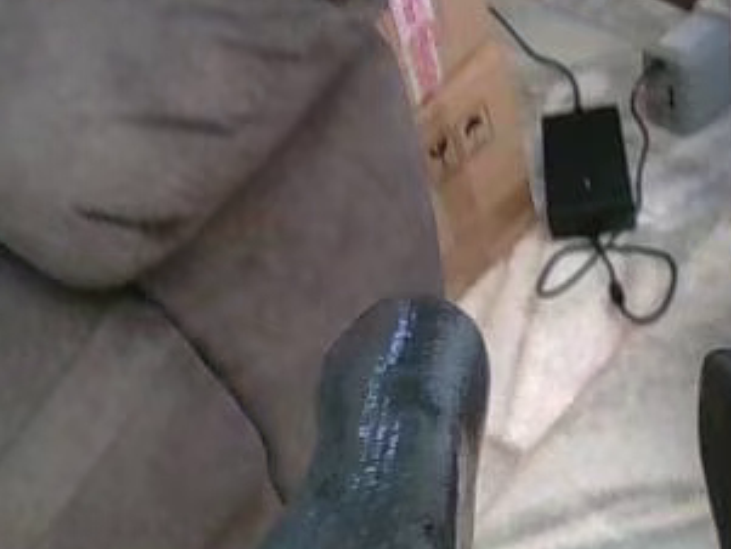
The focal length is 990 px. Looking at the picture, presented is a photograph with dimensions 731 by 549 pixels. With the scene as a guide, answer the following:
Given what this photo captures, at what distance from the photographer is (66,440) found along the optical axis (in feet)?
1.881

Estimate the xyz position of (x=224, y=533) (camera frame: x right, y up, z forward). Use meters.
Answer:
(-0.096, -0.179, 0.701)

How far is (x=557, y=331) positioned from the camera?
1034 mm

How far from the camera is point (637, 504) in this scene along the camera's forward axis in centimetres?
86.5

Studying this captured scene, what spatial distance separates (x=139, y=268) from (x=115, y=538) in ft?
0.542

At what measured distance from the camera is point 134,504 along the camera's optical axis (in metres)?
0.604

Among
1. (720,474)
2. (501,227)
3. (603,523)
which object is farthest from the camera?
(501,227)

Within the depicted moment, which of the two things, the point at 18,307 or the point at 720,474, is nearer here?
the point at 720,474

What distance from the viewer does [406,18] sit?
0.919 m

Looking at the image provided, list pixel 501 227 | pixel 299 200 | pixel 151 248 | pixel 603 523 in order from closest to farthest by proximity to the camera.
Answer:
pixel 151 248
pixel 299 200
pixel 603 523
pixel 501 227

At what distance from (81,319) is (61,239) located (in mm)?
63

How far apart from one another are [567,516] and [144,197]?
518 mm

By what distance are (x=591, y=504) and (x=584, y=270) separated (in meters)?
0.300

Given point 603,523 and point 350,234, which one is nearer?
point 350,234

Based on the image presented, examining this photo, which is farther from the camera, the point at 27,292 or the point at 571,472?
the point at 571,472

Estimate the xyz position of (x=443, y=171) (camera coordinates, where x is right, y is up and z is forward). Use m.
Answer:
(0.079, 0.104, 1.013)

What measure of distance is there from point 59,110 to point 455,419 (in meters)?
0.497

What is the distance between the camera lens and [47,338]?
0.585 metres

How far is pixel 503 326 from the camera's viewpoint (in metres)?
1.060

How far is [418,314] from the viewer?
9.5 cm

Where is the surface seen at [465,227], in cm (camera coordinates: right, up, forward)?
(10.7, 5.0, 106.4)

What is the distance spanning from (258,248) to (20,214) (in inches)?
5.55

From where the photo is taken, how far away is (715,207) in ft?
3.629
